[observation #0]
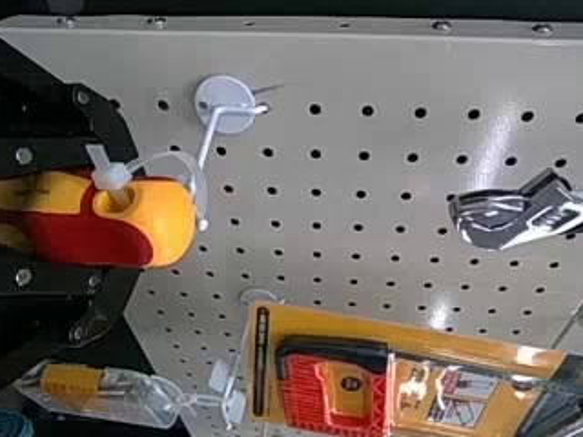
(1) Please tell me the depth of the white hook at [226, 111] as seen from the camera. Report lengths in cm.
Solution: 22.0
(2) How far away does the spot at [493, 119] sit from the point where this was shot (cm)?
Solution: 20.7
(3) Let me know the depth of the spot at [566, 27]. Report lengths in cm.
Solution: 18.7
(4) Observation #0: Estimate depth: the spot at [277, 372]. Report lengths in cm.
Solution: 25.7
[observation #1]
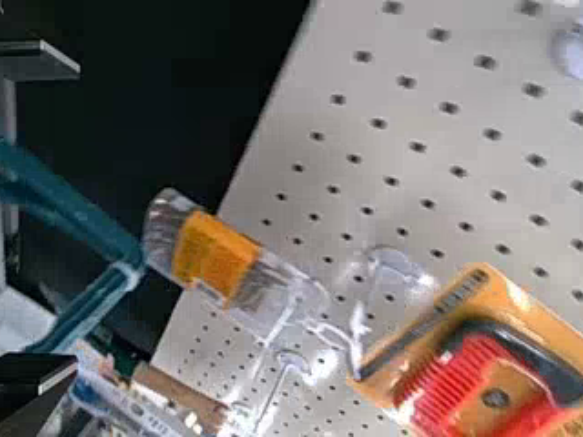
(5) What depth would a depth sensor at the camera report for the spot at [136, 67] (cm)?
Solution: 31.7
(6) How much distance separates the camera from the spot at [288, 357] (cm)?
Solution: 39.6
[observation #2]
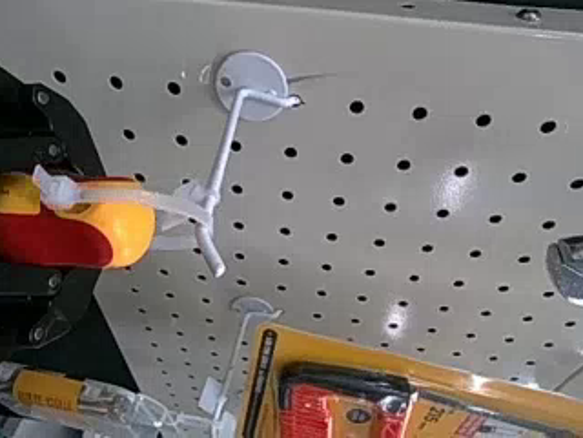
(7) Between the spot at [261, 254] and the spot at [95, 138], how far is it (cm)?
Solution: 12.1
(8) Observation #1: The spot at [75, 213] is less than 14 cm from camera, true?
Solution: no
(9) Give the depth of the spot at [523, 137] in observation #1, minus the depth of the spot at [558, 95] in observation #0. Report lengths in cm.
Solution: 3.5
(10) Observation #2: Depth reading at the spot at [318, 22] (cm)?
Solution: 16.0
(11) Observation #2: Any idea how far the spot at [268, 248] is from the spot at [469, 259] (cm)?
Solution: 12.4
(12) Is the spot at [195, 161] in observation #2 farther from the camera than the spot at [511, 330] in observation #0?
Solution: no
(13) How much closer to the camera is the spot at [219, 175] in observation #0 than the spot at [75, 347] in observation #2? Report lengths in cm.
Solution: 20.9
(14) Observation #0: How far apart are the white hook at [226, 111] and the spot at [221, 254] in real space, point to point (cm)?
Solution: 12.3
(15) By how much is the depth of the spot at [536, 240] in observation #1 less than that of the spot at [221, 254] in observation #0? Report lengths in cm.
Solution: 4.7
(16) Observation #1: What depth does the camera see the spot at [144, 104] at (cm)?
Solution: 33.3
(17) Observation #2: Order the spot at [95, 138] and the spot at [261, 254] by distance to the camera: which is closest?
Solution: spot at [95, 138]
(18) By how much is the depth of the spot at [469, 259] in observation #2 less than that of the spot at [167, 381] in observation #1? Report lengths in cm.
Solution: 8.9
